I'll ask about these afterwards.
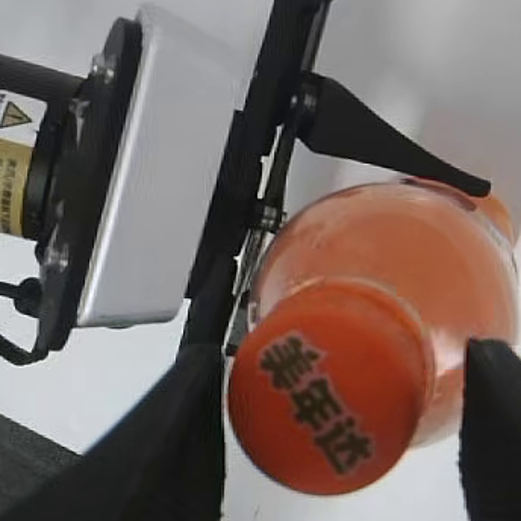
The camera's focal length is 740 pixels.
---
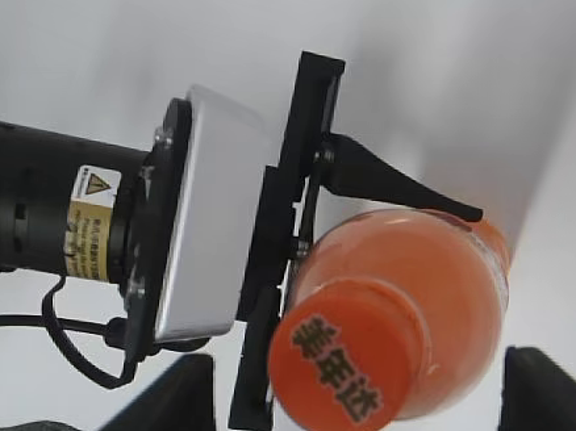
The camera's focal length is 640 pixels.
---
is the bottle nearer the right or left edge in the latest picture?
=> right
